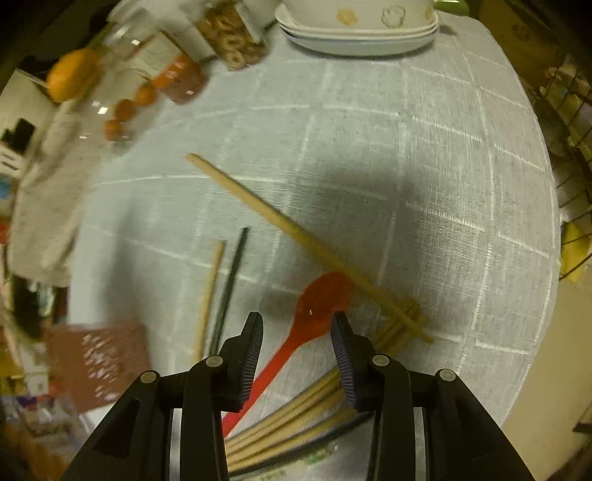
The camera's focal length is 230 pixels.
[request] Give me the direct distance from point 357,416 to point 299,400.
A) 73 millimeters B) 22 millimeters C) 40 millimeters
[reply] C
[request] How far into the scene is point 357,416, counting from the camera?
A) 119 millimeters B) 239 millimeters C) 169 millimeters
[reply] A
[request] Would you say point 251,127 sits under 300 millimeters away from the camera?
A) No B) Yes
[reply] B
[request] Is point 436,182 nearer than 60 millimeters to the camera or not?
A) Yes B) No
[reply] B
[request] Ranking point 299,400 and point 152,131 by distance from the camera, which comes out farther?
A) point 152,131 B) point 299,400
[reply] A
[request] Point 316,356 is how far from the camera?
A) 604 millimeters B) 1290 millimeters C) 283 millimeters D) 133 millimeters
[reply] D
[request] camera to point 206,89 distance pls
A) 196 millimeters B) 319 millimeters
[reply] A
